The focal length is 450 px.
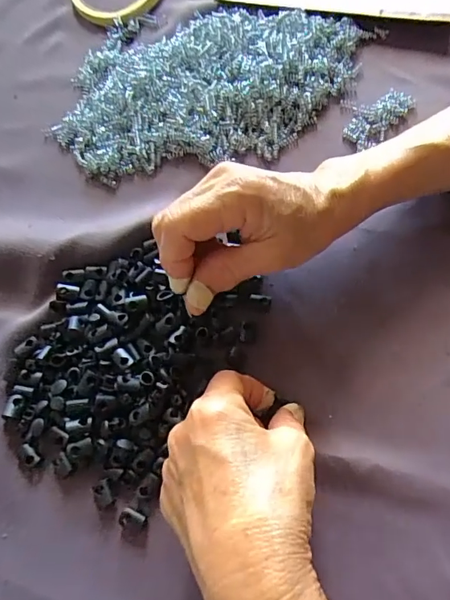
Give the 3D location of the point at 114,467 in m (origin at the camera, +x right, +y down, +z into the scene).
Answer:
(-0.063, 0.099, 0.283)

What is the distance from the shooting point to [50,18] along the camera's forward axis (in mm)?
425

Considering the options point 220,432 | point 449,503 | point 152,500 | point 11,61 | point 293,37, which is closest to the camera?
point 220,432

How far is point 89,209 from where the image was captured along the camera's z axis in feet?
1.141

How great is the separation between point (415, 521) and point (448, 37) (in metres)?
0.378

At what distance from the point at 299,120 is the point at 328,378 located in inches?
7.98

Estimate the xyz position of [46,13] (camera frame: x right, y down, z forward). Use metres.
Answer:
(-0.162, -0.268, 0.427)

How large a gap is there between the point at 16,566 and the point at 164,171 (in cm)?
27.2

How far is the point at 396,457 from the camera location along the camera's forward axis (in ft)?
0.856

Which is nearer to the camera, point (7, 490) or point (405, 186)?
point (405, 186)

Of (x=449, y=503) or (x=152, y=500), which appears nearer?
(x=449, y=503)

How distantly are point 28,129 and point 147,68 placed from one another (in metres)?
0.110

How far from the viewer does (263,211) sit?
0.232m

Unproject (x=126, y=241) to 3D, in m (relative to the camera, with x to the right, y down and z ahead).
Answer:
(-0.067, -0.042, 0.325)

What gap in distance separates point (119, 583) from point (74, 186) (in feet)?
0.885

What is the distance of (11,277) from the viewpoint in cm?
32.9

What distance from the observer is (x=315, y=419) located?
276 mm

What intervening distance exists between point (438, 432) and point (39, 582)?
9.77 inches

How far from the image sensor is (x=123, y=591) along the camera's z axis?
271mm

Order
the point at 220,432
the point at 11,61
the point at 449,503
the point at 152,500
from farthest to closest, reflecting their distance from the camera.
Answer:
1. the point at 11,61
2. the point at 152,500
3. the point at 449,503
4. the point at 220,432

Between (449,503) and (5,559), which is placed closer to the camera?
(449,503)

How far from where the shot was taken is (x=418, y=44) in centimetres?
35.9

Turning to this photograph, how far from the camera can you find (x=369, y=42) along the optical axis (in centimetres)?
36.3
